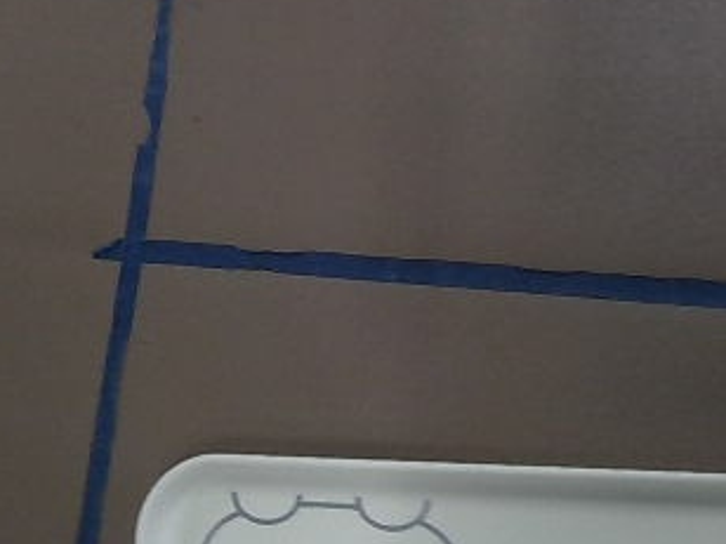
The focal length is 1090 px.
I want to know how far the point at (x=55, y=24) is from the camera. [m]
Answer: 0.476 metres
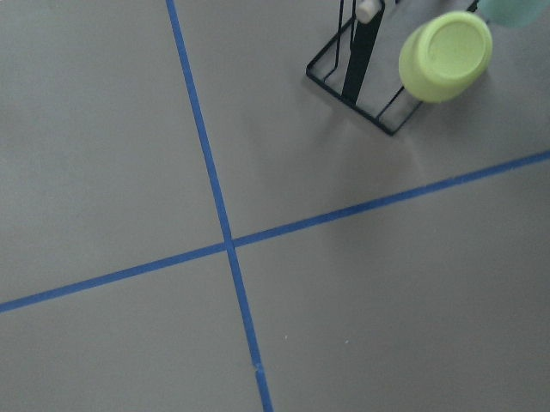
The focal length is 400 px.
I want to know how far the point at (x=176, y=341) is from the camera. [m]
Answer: 0.439 metres
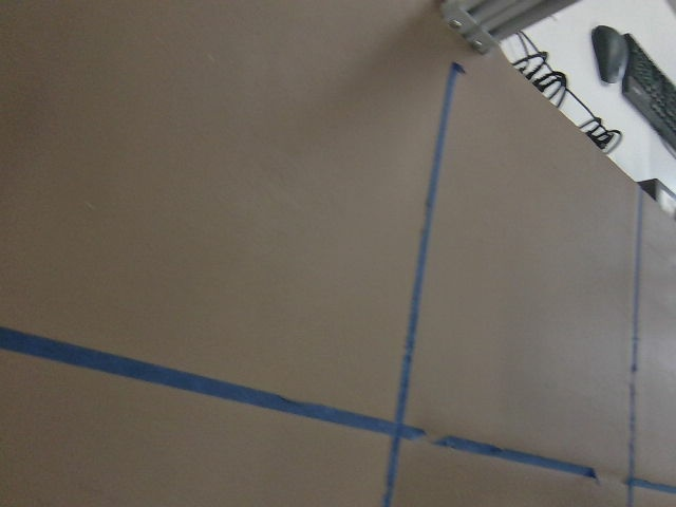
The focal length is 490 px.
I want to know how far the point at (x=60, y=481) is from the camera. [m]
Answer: 0.257 metres
